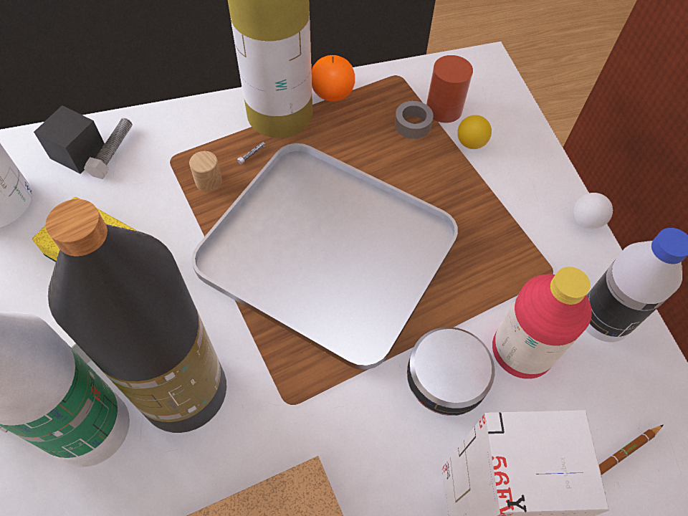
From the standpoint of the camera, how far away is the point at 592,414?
61.7 cm

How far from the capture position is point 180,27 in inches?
40.82

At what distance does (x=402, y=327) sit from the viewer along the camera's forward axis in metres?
0.65

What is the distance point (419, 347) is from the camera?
2.010 ft

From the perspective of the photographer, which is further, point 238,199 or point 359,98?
point 359,98

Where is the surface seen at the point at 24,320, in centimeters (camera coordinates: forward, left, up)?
(43.1, 22.7, -4.4)

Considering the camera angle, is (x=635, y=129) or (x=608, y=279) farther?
(x=635, y=129)

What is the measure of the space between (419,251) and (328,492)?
0.29 meters

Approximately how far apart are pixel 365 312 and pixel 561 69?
4.624 feet

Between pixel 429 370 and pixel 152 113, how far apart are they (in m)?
0.50

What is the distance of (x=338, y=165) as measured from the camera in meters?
0.76

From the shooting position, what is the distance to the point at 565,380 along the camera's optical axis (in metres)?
0.64

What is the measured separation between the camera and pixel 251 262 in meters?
0.69

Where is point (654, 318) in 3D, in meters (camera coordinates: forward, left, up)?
(0.673, -0.344, -0.067)

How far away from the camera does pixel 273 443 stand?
596 mm

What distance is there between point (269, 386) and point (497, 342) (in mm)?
240

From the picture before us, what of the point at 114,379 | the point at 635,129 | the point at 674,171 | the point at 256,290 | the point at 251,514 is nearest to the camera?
the point at 114,379
